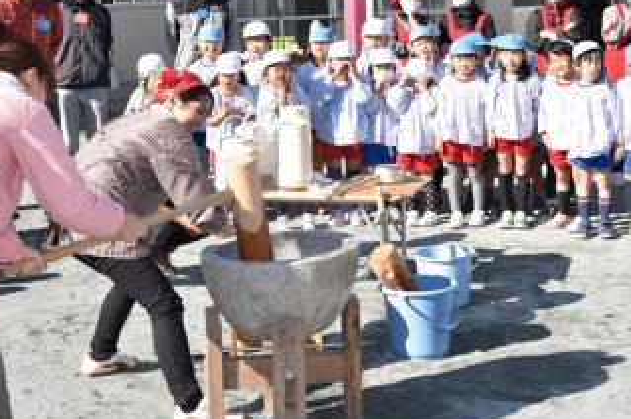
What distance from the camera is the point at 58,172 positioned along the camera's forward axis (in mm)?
3584

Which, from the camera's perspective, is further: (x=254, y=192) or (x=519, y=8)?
(x=519, y=8)

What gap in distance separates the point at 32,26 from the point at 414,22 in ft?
9.86

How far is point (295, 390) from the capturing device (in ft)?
13.9

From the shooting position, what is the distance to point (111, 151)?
15.6 ft

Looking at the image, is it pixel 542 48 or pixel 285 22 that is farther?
pixel 285 22

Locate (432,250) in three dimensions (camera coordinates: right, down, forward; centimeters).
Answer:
(59, 20, 598)

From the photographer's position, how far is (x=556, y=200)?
805 cm

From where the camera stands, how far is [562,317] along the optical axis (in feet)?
19.4

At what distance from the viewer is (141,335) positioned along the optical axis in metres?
5.88

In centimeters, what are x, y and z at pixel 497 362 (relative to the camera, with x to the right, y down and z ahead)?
(80, 68, 527)

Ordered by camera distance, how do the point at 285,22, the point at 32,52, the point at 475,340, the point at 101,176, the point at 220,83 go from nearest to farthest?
1. the point at 32,52
2. the point at 101,176
3. the point at 475,340
4. the point at 220,83
5. the point at 285,22

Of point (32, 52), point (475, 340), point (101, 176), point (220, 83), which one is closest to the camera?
point (32, 52)

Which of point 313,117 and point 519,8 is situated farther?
point 519,8

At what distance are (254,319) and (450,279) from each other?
60.1 inches

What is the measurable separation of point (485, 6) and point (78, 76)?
39.5ft

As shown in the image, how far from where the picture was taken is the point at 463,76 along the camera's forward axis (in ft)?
26.5

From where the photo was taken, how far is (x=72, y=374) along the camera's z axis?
5.30 metres

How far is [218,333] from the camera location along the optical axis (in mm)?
4406

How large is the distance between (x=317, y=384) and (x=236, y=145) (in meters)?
1.10

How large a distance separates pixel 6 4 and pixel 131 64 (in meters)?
9.71

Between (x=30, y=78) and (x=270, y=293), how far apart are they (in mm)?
1127

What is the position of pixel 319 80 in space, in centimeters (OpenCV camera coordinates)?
(3, -90, 825)
